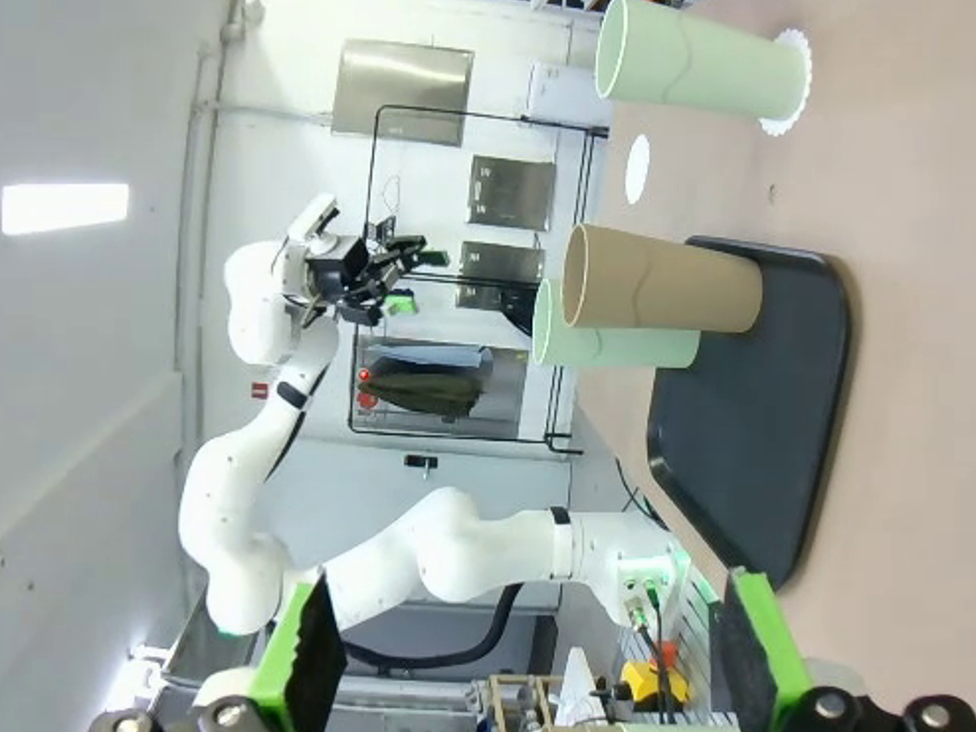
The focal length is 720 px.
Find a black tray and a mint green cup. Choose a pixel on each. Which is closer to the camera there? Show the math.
Black tray: at (741, 424), depth ≈ 60.0 cm
Mint green cup: at (561, 345), depth ≈ 67.6 cm
Depths: 60.0 < 67.6
Closer to the camera: black tray
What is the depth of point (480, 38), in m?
3.927
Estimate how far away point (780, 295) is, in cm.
54.2
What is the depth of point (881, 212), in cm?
41.6
